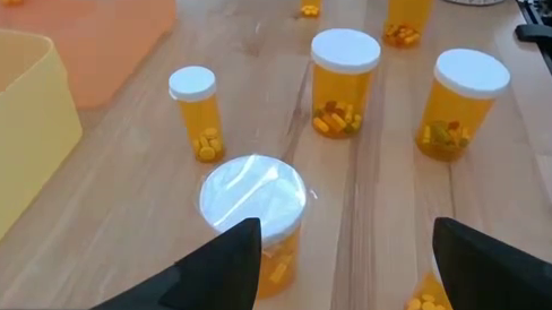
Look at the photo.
> Which way should I push the large-capped bottle at column 255, row 188 to get it farther from the small bottle at column 427, row 307: right or left, from the camera's view?
left
> The large-capped bottle at column 255, row 188 is not as close as the small bottle at column 427, row 307 to which side edge of the photo, right or left?
right
